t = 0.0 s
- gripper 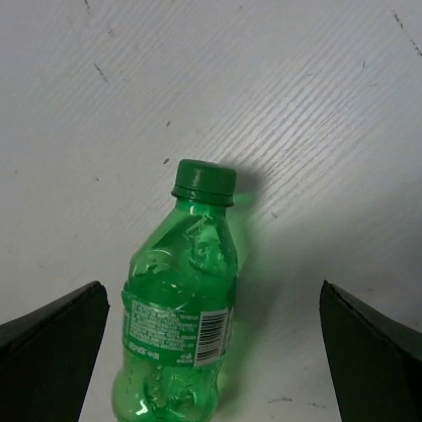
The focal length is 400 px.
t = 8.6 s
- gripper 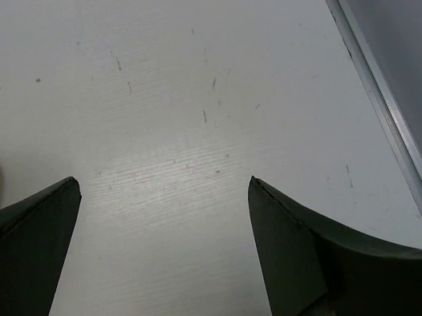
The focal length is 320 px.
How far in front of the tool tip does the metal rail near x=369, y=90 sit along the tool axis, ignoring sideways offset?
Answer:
8.3 inches.
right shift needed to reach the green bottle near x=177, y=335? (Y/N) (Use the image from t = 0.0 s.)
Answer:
N.
